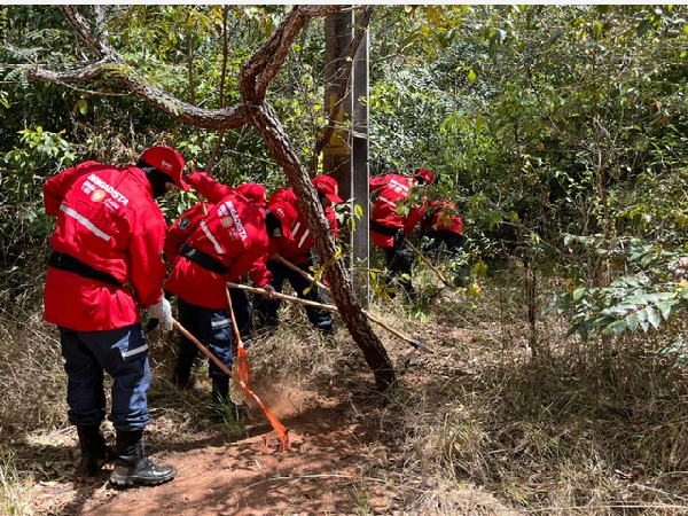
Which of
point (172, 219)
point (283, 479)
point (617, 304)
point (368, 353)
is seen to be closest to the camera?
point (617, 304)

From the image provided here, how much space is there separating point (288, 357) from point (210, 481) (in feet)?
5.33

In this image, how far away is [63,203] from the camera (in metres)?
3.74

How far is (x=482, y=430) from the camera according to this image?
4.05 metres

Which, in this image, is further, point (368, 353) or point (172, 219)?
point (172, 219)

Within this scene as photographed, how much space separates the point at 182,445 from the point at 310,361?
4.38 feet

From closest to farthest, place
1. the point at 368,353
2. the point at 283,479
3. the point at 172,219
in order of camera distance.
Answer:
the point at 283,479, the point at 368,353, the point at 172,219

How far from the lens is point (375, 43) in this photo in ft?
32.4

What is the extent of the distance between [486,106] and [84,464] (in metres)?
3.76

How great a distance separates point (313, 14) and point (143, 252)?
1.58 meters

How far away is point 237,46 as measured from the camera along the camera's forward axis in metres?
7.25

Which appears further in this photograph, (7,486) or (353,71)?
(353,71)

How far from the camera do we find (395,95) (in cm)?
812

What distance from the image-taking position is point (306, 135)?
6.14m

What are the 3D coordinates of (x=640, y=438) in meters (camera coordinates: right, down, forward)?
(1.61, 0.98, 3.72)

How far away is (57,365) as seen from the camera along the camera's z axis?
16.4 ft

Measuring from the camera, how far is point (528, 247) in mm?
4727

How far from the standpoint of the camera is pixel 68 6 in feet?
14.1

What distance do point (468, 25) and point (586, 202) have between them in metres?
1.50

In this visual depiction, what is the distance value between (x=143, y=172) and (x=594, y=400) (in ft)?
9.84

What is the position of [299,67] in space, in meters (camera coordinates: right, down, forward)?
(-0.43, -1.84, 6.59)

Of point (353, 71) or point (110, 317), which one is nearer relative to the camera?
point (110, 317)

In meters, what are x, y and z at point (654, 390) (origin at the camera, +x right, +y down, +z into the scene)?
(1.80, 0.77, 3.98)
